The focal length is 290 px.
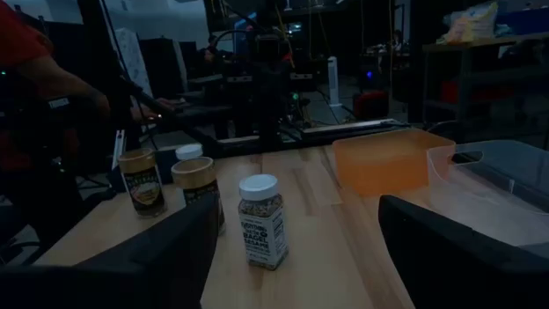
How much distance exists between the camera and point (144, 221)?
49.2cm

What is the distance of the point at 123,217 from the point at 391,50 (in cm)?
386.3

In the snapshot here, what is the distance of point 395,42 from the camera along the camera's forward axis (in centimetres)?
375.5

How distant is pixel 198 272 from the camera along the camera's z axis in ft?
0.282

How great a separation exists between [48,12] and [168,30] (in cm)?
157.5

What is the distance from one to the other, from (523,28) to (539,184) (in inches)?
123.32

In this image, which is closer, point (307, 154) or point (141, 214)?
point (141, 214)

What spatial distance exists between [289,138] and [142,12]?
4.556 m

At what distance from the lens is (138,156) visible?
0.472 meters

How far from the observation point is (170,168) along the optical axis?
0.657m

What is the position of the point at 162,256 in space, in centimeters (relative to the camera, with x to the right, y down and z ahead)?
(-2.5, 2.3, 6.4)

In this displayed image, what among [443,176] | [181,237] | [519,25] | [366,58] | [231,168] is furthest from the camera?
[366,58]

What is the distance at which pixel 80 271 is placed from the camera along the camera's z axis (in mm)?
41

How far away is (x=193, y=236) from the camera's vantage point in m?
0.081

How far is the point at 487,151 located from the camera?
17.84 inches

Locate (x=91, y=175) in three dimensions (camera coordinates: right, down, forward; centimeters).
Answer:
(-49.6, 5.7, 77.8)

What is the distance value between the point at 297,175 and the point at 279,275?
286mm

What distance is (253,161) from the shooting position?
71.0 centimetres

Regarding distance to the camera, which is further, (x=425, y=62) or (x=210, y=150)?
(x=425, y=62)

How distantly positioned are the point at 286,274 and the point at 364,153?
1.133 feet

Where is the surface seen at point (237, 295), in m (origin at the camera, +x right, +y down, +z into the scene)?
(-0.041, 0.156, 0.316)

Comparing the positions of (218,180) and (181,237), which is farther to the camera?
(218,180)

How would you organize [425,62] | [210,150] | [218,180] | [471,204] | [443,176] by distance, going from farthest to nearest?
[425,62] → [210,150] → [218,180] → [443,176] → [471,204]
